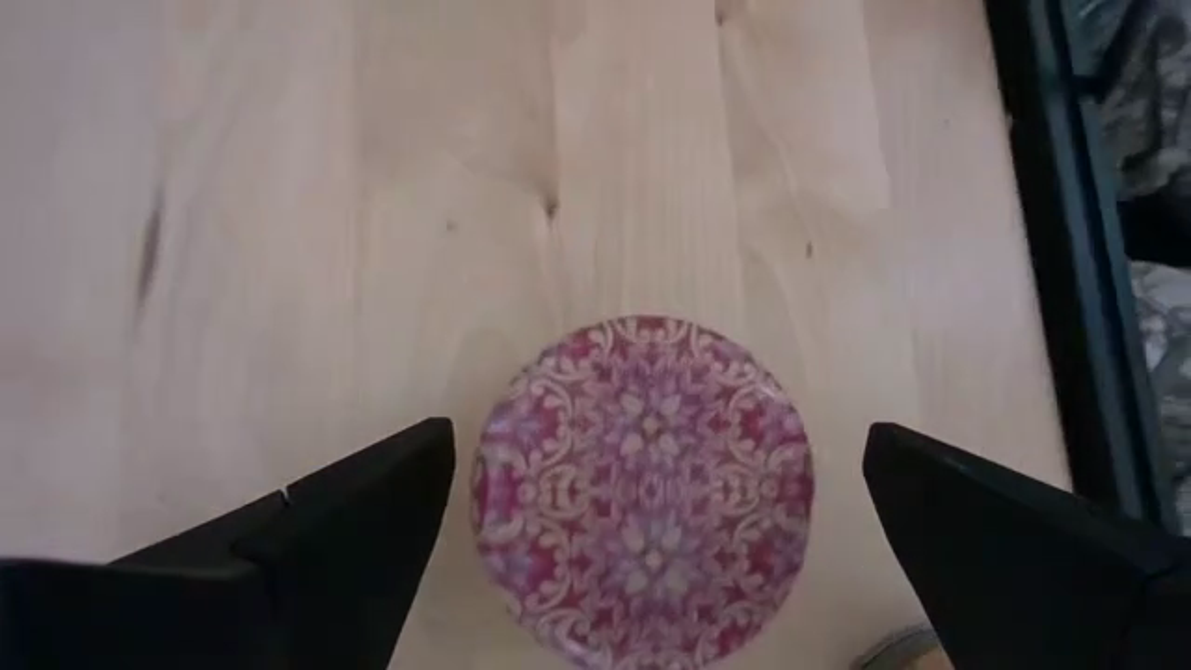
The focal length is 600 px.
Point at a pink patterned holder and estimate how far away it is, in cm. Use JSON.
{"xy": [642, 492], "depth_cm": 11.4}
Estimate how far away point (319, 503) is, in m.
0.071
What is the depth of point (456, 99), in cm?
16.0
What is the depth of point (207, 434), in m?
0.135
